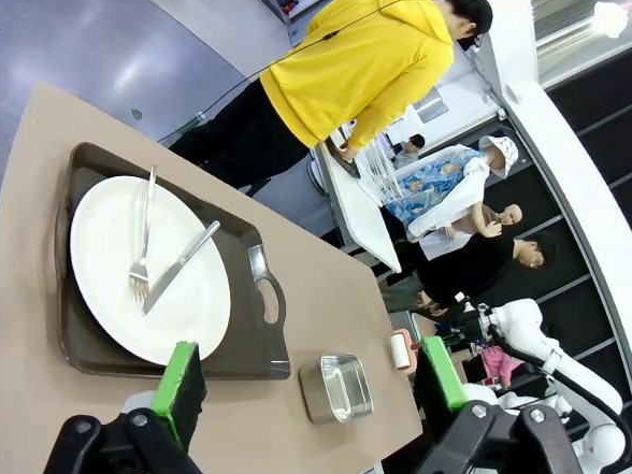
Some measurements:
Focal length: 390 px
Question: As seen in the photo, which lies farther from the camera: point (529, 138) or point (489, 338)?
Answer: Point (529, 138)

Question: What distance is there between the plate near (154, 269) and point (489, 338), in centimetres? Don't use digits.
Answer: Ninety centimetres

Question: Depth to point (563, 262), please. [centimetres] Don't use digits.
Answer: Three hundred fifty-nine centimetres

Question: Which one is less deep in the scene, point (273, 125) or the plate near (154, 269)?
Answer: The plate near (154, 269)

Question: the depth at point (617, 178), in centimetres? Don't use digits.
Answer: Three hundred twenty-two centimetres

